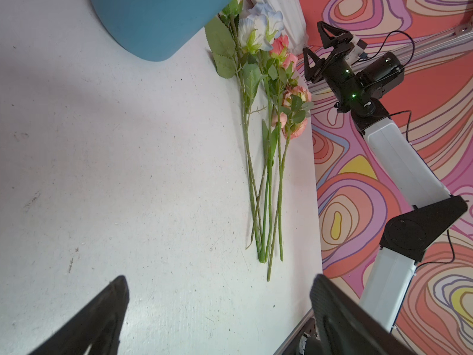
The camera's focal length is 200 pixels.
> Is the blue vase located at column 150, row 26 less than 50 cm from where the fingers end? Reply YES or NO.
YES
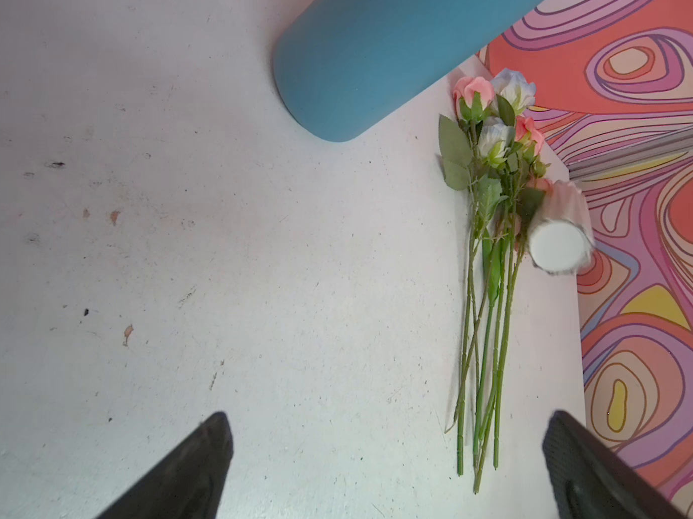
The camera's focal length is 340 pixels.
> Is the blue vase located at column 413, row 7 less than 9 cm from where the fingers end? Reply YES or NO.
NO
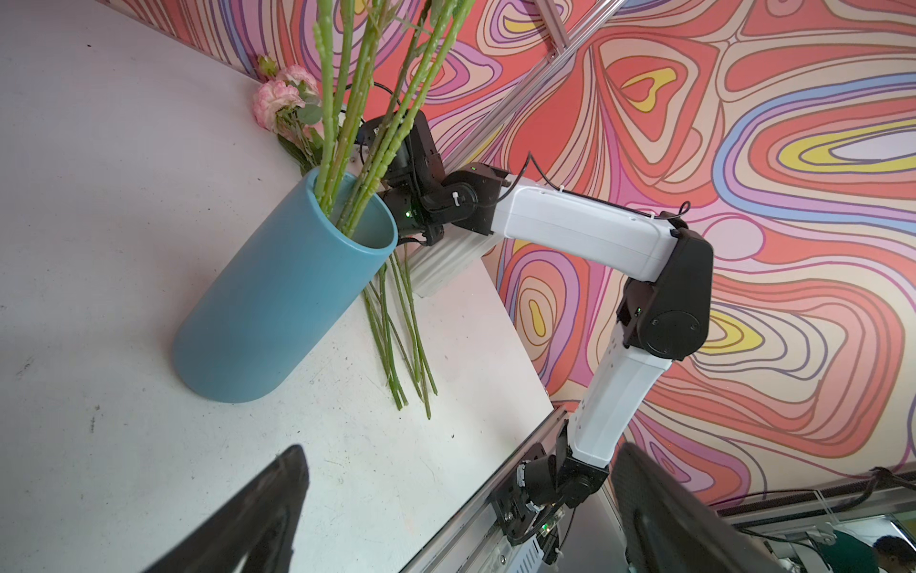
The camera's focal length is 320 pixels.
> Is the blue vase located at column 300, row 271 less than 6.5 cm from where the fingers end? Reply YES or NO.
NO
